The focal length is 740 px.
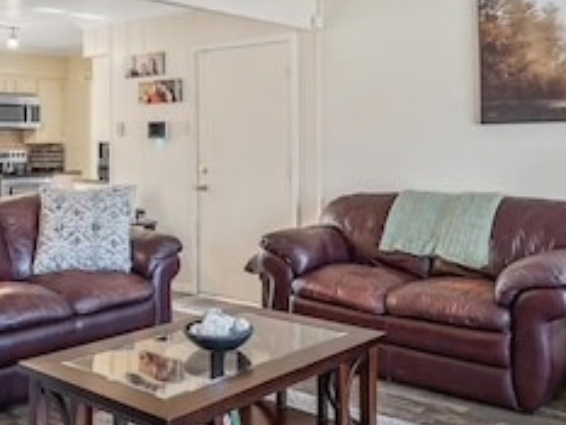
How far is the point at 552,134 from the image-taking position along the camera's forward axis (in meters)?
4.81

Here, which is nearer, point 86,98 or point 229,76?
point 229,76

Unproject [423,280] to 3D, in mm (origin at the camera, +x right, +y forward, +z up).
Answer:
(773, 4485, -367)

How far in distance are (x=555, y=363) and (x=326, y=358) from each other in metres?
1.51

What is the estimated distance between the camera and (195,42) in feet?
20.1

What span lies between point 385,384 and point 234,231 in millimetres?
2177

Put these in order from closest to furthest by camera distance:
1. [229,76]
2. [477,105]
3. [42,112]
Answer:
[477,105]
[229,76]
[42,112]

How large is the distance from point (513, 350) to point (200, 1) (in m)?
2.57

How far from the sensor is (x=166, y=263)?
14.8 ft

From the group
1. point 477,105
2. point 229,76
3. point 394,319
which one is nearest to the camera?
point 394,319

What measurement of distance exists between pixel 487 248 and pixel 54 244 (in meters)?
2.51

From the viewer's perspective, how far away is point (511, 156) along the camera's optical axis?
195 inches

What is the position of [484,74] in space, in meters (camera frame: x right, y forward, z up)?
(1.26, 4.95, 0.91)

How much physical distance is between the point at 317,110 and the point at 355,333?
271 cm

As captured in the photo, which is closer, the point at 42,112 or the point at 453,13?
the point at 453,13

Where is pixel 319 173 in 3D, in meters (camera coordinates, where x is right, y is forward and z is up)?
(0.25, 5.67, 0.31)

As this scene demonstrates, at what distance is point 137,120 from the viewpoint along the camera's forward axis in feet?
21.6

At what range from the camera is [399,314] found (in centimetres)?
417

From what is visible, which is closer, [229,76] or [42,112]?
[229,76]

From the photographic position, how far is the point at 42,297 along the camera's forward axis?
12.1ft

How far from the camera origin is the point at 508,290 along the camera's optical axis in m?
3.86

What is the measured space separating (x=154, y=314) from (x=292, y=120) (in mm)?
2019

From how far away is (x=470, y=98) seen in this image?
5048mm
